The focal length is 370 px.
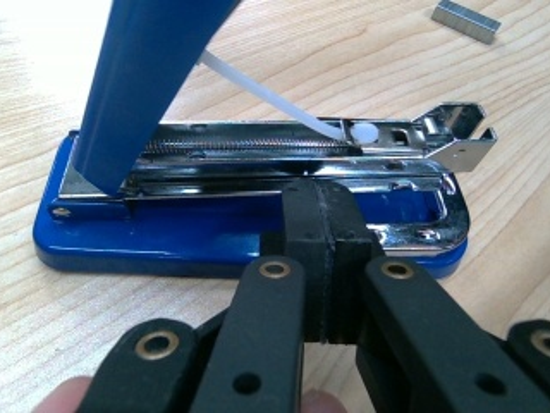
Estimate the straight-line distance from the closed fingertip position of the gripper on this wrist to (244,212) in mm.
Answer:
20

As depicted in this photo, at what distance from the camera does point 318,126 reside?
0.343ft

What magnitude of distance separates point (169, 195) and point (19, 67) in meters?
0.11

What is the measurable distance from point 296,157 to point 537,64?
0.610 feet

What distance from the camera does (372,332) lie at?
0.07 meters

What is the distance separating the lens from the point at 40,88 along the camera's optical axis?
148mm

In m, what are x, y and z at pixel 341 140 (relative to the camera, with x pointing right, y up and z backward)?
(0.019, 0.019, -0.107)

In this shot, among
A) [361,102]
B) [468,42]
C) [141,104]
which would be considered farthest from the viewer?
[468,42]

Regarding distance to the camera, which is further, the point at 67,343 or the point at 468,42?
the point at 468,42

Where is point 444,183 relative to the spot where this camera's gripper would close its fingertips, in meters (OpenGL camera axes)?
(0.046, 0.015, -0.009)

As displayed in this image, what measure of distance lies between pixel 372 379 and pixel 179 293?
2.37 inches

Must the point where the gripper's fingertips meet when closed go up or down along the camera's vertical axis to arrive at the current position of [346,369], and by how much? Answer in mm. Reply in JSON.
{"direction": "down", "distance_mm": 37}

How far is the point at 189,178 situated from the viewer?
10.2cm

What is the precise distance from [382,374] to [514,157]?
0.14 meters

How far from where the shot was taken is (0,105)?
141 millimetres

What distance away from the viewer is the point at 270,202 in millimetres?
111

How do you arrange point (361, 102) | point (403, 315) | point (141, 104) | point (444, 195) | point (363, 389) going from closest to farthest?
point (403, 315)
point (141, 104)
point (363, 389)
point (444, 195)
point (361, 102)

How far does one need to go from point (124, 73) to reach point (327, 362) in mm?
87

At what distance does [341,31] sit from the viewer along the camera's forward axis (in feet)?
0.65

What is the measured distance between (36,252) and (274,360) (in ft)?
0.29

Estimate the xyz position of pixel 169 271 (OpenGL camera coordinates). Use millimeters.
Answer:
(-31, -19, -109)

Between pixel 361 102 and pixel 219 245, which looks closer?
pixel 219 245

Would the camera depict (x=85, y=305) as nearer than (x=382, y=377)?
No

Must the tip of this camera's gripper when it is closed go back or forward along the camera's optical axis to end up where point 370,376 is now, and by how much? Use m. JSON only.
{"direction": "back", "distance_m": 0.041}

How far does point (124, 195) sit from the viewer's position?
0.10 meters

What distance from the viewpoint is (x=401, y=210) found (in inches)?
4.76

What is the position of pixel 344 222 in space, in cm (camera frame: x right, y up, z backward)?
(1.5, -0.3, -7.9)
